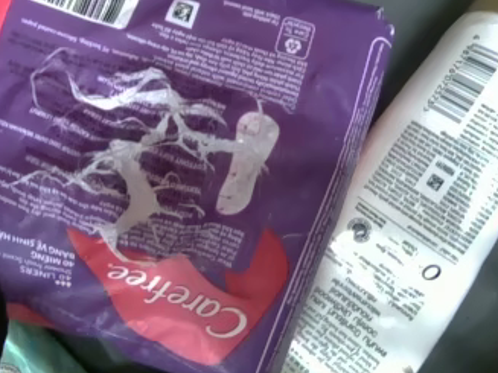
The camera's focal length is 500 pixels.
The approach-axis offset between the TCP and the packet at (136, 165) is 0.048 meters.
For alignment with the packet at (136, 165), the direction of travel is left.
